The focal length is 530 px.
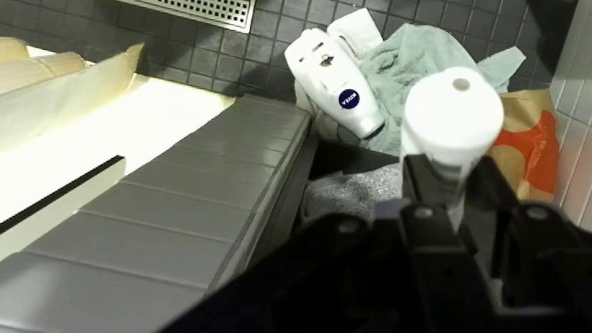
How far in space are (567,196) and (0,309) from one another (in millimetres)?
810

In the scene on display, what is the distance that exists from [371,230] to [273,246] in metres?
0.43

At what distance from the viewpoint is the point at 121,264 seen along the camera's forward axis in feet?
1.28

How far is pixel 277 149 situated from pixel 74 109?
344mm

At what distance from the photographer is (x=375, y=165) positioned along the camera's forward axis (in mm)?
947

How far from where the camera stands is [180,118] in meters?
0.97

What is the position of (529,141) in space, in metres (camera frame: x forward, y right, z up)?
(0.793, 0.365, 0.038)

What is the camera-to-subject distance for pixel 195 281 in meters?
0.39

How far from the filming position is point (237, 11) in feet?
3.46

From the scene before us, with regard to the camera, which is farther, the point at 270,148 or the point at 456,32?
the point at 456,32

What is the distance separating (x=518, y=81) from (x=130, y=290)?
913 millimetres

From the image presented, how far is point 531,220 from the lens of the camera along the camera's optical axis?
0.12 metres

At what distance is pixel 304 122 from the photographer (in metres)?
0.98

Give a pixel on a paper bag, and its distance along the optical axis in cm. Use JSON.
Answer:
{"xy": [529, 142], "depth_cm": 79.3}

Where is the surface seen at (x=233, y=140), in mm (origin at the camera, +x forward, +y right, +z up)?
(770, -88, 38)

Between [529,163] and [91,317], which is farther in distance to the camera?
[529,163]

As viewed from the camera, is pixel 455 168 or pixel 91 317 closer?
pixel 455 168

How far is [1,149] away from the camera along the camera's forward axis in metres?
0.72
